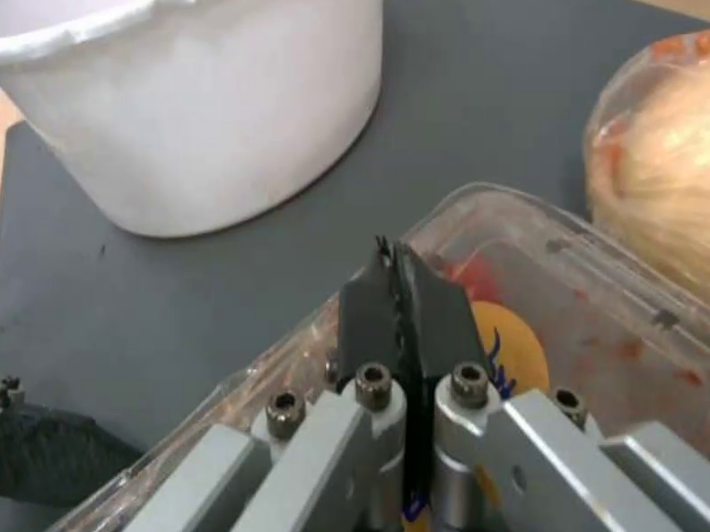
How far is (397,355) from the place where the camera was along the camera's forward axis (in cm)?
10.5

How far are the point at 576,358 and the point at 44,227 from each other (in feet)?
1.008

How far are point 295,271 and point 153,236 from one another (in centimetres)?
8.7

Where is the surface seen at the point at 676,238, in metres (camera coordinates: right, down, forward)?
(0.099, -0.006, 0.133)

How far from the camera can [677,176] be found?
0.132 meters

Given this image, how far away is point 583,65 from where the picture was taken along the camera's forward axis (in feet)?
0.822

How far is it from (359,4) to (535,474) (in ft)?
0.622

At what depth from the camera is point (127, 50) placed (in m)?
0.160

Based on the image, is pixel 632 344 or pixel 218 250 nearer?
pixel 632 344

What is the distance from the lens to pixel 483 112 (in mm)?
246

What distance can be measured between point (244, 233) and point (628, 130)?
175 mm

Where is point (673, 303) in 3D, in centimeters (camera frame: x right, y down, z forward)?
(10.3, 0.9, 14.0)

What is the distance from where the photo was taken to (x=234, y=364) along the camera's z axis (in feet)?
0.622

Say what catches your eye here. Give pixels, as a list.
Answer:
- clear tray [642,325]

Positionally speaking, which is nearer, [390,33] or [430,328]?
[430,328]

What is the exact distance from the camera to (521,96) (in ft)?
0.808

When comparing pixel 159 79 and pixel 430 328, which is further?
pixel 159 79

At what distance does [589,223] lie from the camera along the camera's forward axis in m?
0.182
